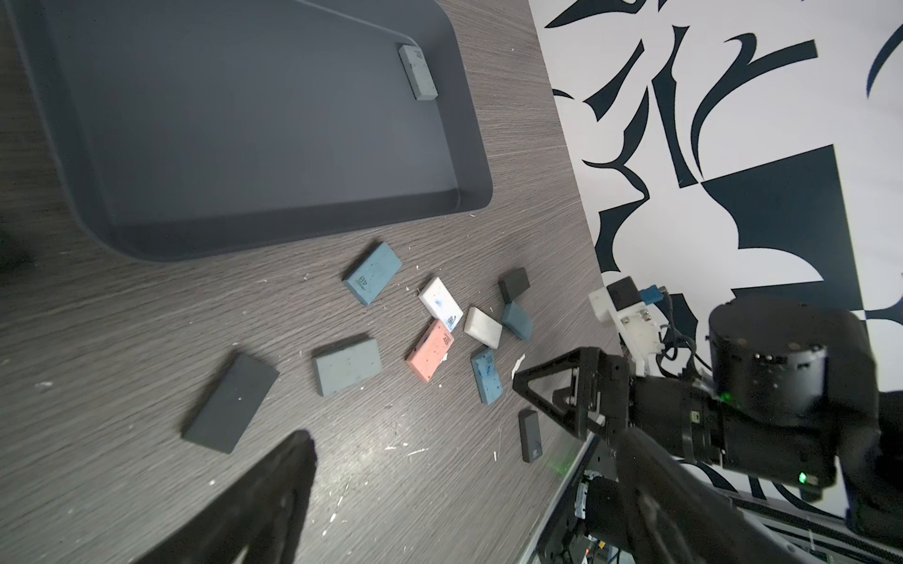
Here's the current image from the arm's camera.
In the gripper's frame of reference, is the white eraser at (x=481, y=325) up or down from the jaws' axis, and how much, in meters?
Move the gripper 0.106 m down.
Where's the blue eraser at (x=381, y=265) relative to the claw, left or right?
Easy: left.
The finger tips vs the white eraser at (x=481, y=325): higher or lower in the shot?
In the shot, the finger tips appear lower than the white eraser at (x=481, y=325).
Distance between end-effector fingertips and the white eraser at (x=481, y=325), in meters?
Around 0.231 m, I'd say.
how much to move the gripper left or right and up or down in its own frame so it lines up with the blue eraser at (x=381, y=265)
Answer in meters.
It's 0.063 m left and 0.021 m down in the gripper's frame.
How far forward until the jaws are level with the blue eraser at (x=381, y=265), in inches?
6.5 in along the approach axis.
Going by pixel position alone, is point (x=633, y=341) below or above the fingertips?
In the frame, point (x=633, y=341) is above the fingertips.
